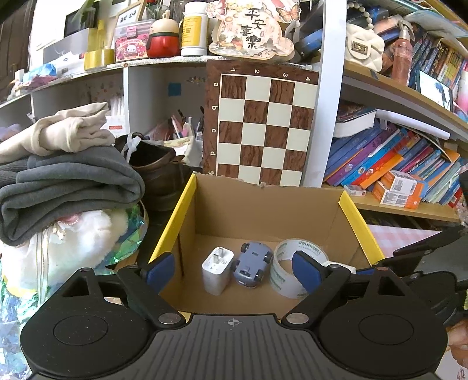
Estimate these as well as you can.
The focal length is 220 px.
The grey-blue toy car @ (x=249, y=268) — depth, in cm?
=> I'd estimate 27.3 cm.
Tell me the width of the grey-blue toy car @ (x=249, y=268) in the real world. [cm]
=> Something like 4.0 cm.
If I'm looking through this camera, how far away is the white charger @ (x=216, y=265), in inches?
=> The camera is 10.2 in from the white charger @ (x=216, y=265).
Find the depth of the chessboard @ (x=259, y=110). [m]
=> About 0.263 m.
